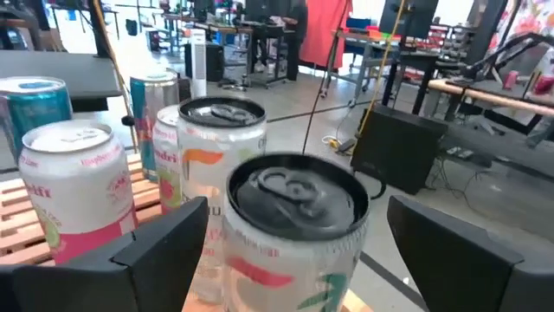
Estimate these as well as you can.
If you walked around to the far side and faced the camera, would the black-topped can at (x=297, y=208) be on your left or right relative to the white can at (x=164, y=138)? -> left
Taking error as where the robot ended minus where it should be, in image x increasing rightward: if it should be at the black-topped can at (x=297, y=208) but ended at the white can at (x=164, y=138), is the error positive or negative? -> negative
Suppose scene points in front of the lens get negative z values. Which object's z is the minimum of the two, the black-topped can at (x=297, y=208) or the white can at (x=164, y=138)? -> the white can
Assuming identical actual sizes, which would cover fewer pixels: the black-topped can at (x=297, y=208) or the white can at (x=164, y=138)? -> the white can
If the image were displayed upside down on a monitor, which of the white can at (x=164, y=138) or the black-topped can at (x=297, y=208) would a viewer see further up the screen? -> the black-topped can
